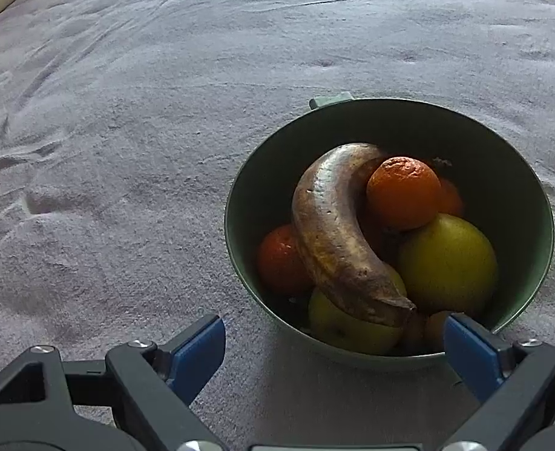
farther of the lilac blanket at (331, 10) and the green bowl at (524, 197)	The lilac blanket.
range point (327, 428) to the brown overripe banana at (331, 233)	11.2 centimeters.
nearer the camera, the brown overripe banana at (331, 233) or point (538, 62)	The brown overripe banana at (331, 233).
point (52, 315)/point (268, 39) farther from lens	Point (268, 39).
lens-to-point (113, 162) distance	42.6 centimeters.
